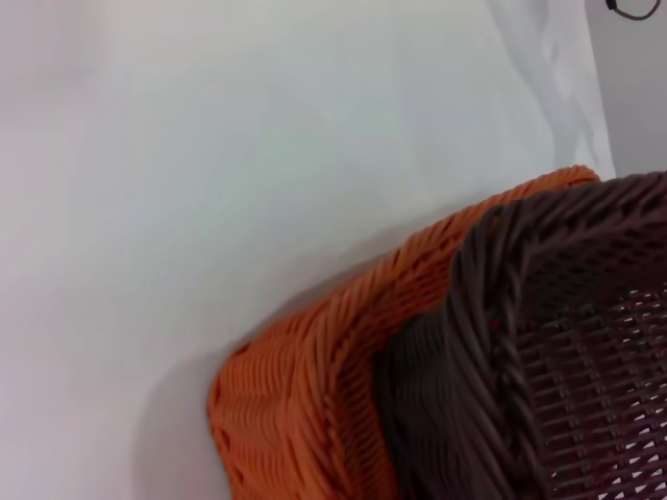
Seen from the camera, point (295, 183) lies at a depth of 32.6 cm.
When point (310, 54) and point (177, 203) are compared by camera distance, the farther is point (310, 54).
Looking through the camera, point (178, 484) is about 27.1 cm away.
